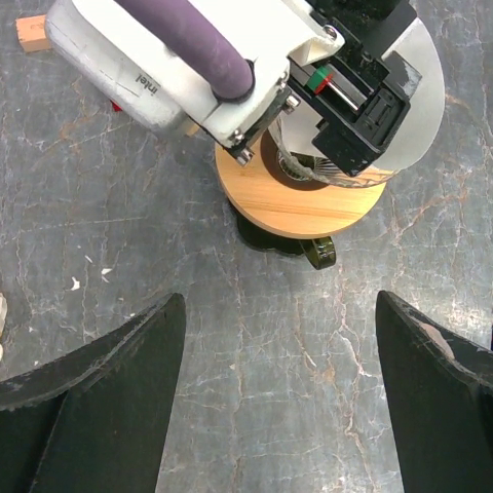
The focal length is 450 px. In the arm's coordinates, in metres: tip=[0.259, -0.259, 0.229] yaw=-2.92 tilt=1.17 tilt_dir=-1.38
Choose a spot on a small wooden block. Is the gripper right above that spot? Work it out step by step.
Small wooden block: at (31, 25)
Where the gripper would land: (261, 347)
Error right in the picture ≈ -0.208 m
Error up in the picture ≈ 0.278 m
Picture right, in the arm's axes = (cos(yaw), sin(yaw)) = (cos(-2.92), sin(-2.92)) = (-0.976, -0.220)
Picture up, in the arm's axes = (-sin(yaw), cos(yaw)) = (0.220, -0.976)
Move = error right · picture right + error up · picture up = -0.208 · (-0.976, -0.220) + 0.278 · (0.220, -0.976) = (0.264, -0.226) m
Target = tip + move = (0.259, -0.259) + (0.264, -0.226) = (0.523, -0.485) m
Distance to move = √(0.264² + (-0.226)²) = 0.348 m
Lined up (within 0.02 m)? 0.348 ≥ 0.02, so no
